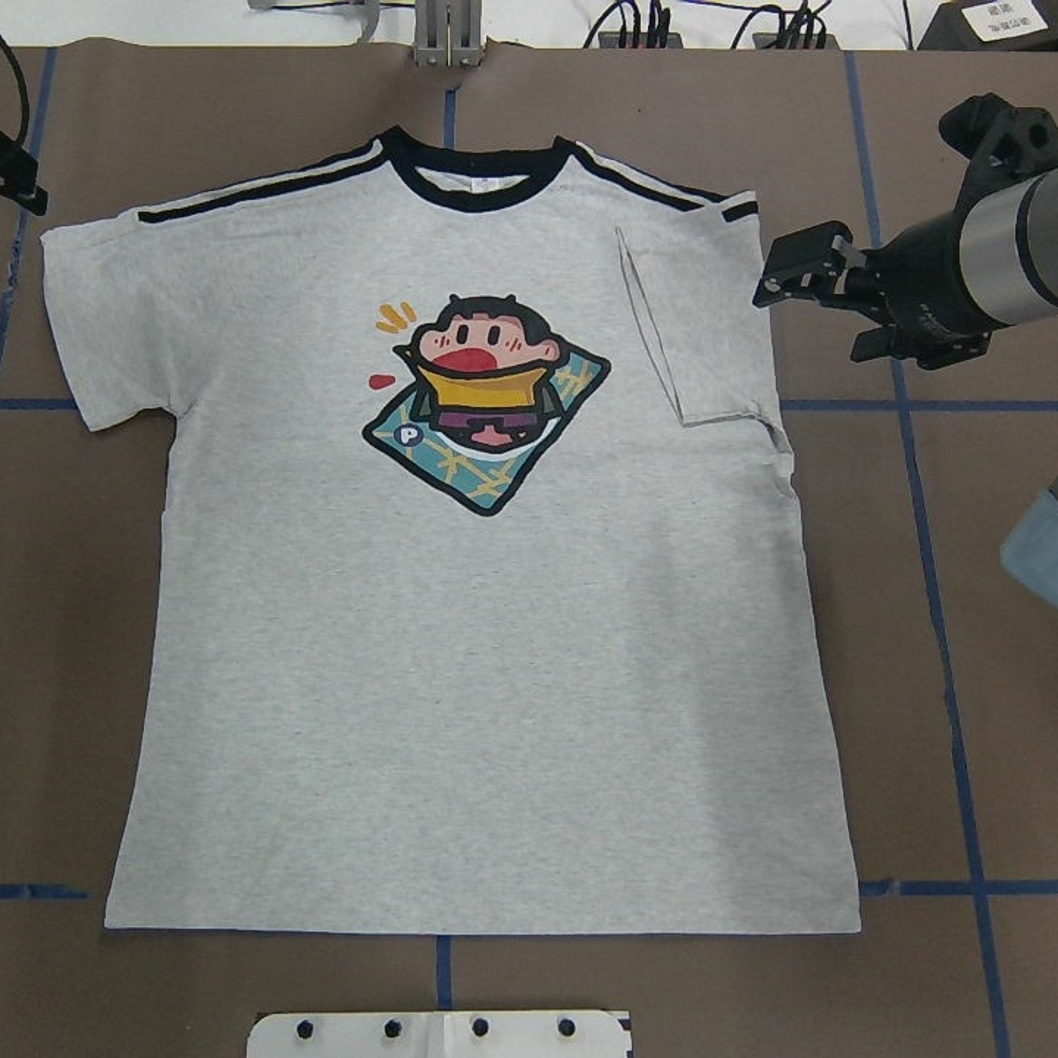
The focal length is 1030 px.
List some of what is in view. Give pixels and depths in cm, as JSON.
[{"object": "white mounting plate", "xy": [532, 1033], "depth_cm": 71.1}]
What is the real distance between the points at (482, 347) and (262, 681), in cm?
34.8
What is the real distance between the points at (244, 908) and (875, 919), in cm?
46.1
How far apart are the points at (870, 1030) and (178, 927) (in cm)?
49.9
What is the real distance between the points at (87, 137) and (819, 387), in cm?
72.5
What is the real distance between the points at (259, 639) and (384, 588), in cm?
10.7
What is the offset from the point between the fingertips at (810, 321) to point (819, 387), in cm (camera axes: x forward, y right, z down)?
16.1, 6.1, 2.6
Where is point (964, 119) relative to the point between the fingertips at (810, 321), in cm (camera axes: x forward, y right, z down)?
-14.6, 4.2, -8.8
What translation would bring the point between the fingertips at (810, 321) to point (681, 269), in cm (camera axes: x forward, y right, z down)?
19.6, -5.4, -8.7
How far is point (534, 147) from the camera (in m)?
0.994
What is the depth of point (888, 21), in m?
1.201
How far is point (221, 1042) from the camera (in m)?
0.717
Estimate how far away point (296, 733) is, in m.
0.794
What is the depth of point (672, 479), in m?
0.875
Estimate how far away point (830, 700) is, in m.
0.809
